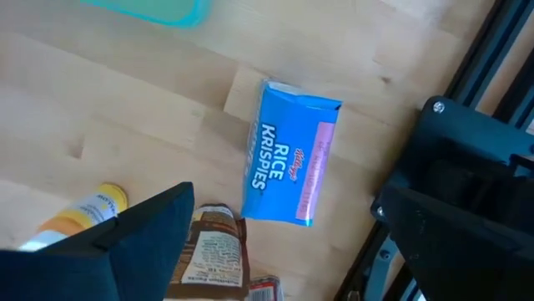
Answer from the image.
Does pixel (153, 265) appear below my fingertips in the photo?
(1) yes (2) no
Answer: (1)
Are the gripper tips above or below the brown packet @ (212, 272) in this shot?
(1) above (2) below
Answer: (1)
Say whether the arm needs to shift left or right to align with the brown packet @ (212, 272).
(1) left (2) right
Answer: (1)
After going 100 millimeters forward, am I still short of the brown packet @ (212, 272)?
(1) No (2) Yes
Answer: (1)
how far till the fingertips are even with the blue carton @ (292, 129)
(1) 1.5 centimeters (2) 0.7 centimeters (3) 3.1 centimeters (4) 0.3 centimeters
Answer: (3)
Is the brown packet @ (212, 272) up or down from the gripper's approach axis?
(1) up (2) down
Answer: (2)
